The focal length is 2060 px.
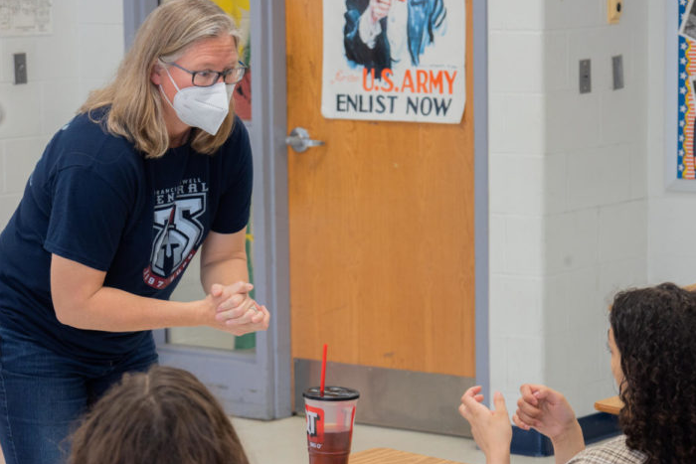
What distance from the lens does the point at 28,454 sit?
3466 millimetres

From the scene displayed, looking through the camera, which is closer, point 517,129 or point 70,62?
point 517,129

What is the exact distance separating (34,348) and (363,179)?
3.72 metres

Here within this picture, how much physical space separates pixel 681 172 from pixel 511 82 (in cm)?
88

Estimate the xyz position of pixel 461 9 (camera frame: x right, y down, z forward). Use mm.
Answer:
(374, -732, 6781)

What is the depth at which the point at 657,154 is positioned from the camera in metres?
7.23

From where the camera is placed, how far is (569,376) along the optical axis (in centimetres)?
691

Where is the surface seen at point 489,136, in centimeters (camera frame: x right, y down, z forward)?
(46, -31, 672)

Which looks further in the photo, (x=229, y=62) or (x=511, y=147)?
(x=511, y=147)

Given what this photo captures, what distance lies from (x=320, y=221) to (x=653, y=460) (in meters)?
4.58

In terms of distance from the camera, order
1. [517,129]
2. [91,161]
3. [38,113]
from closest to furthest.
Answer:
[91,161] < [517,129] < [38,113]

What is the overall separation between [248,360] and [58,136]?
419 cm

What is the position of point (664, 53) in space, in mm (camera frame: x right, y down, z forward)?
(1093, -618, 7120)

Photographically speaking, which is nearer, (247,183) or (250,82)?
(247,183)

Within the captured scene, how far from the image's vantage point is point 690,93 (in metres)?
7.06

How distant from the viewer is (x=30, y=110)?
7744 mm

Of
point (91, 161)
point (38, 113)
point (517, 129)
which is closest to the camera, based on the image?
point (91, 161)

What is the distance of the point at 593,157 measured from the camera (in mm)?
6897

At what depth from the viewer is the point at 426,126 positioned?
22.8 ft

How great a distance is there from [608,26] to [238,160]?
3.28 m

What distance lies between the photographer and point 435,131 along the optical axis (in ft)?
22.7

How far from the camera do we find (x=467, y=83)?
6.81 meters

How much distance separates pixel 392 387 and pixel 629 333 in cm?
436
